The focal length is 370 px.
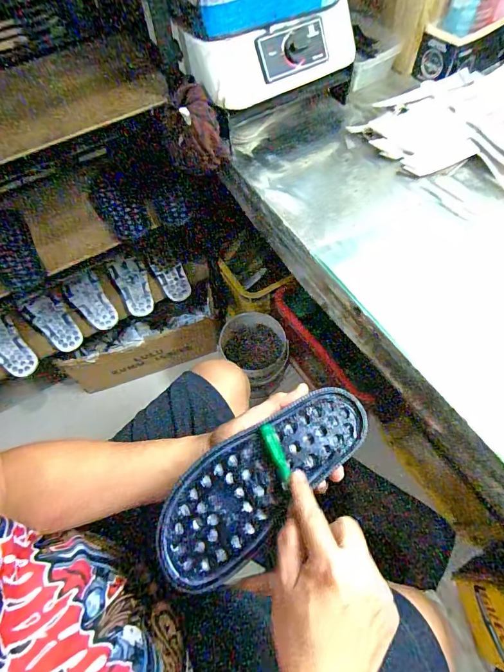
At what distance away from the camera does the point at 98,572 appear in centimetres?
38.4

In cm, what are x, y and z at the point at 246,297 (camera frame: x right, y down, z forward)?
(-1.5, -10.3, 100.3)

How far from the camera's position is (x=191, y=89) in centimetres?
58.3

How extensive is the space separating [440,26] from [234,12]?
0.387 m

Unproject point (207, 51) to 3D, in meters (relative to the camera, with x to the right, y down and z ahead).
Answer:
(-0.067, -0.426, 0.557)

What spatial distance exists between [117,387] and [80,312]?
0.285m

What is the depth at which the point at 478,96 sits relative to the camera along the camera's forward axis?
618 mm

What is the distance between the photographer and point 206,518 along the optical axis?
0.366 meters

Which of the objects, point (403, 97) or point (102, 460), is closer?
point (102, 460)

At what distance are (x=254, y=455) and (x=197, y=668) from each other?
25.1 cm

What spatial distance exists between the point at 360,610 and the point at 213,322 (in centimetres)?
83.2

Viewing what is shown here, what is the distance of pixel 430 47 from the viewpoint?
667mm

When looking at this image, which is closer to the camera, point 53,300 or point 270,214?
point 270,214

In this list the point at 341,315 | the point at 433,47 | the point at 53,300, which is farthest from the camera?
the point at 53,300

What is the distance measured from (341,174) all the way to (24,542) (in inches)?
25.62

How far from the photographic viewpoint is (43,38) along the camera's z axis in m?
0.593

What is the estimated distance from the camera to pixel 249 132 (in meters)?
0.646

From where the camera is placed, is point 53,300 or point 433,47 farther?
point 53,300

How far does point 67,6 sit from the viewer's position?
558 millimetres

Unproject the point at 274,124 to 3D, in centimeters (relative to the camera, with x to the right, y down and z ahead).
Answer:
(4.1, -38.0, 66.6)

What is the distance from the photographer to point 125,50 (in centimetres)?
62.8

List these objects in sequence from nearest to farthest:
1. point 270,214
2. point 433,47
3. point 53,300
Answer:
point 270,214 → point 433,47 → point 53,300

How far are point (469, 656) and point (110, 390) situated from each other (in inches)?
42.84
